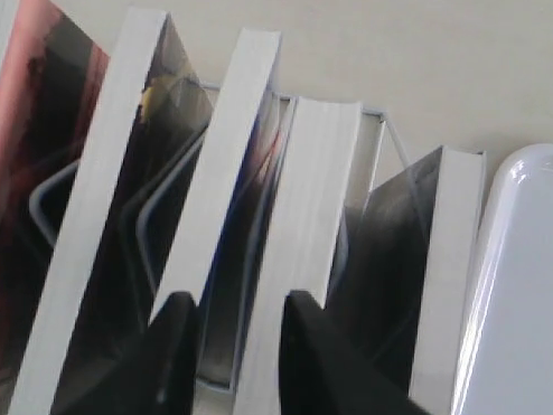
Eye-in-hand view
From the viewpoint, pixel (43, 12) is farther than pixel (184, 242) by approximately 2.6 cm.
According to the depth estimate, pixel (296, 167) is 14.6 cm from the camera.
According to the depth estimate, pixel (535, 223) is 34.9 cm from the camera.
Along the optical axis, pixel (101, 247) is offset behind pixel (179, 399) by 7.4 cm.
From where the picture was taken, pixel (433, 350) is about 14.9 cm away.
